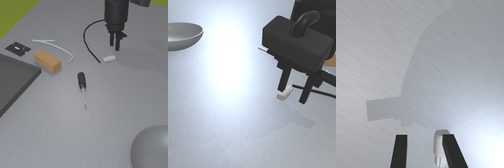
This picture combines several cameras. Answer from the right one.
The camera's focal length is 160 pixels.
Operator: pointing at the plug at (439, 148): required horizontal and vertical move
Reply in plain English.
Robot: Jog 1.7 cm to the right and 2.3 cm down.
